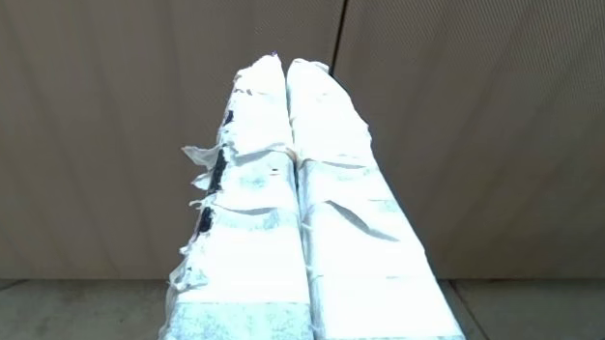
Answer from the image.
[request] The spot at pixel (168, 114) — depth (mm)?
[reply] 420 mm.
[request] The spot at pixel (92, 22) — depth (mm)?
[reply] 337 mm.
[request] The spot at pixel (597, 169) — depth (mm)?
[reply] 526 mm.
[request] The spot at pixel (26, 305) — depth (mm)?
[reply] 726 mm.
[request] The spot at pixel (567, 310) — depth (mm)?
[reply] 792 mm.
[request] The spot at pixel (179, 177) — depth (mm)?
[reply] 499 mm.
